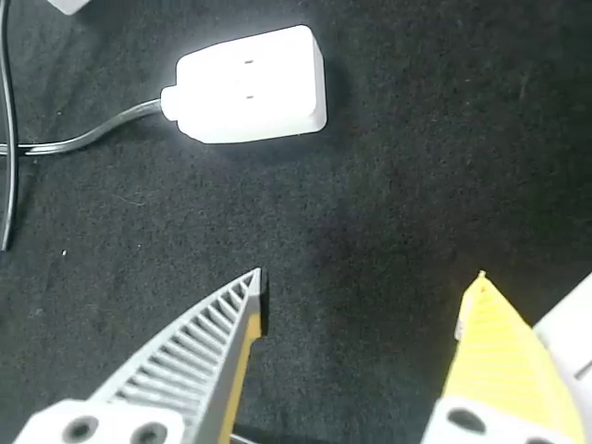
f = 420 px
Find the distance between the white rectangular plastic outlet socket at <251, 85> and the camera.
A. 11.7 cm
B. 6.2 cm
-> A.
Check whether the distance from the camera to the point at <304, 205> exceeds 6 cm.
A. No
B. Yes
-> B.
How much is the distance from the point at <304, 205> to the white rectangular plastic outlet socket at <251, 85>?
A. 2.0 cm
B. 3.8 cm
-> B.
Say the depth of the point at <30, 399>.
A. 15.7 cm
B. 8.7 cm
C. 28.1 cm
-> A.
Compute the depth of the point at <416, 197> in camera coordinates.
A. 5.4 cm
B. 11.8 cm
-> B.
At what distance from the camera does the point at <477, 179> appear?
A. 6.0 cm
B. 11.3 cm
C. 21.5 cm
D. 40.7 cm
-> B.
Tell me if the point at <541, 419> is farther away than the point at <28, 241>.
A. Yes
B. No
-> B.
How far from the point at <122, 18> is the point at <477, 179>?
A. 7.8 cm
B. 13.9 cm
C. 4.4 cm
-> B.
